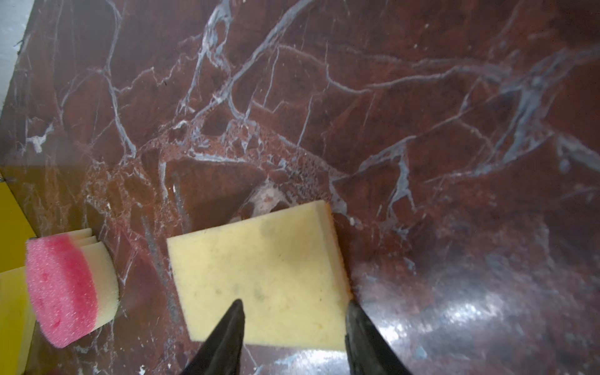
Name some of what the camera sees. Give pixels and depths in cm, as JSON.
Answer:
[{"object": "yellow sponge", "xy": [260, 270], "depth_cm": 11.8}]

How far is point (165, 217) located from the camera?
0.180m

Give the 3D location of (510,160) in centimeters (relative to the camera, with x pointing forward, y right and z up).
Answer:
(8.6, 8.9, 1.1)

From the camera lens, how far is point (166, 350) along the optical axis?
0.198 m

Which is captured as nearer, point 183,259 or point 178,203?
point 183,259

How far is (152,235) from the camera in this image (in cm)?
18.9

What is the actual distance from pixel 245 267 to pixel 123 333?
0.214 metres

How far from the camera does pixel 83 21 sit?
0.203m

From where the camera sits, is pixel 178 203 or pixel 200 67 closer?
pixel 200 67

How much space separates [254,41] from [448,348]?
0.615 ft

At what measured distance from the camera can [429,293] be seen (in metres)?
0.103

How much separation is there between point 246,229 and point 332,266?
0.050 meters

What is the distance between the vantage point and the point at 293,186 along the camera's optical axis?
0.420 feet

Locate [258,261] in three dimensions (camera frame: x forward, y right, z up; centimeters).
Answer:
(11.8, -1.9, -3.8)

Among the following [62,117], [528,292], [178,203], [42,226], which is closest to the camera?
[528,292]

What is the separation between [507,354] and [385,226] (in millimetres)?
70

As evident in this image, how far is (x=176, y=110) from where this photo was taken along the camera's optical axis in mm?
163

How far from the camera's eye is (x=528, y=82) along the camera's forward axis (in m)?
0.082
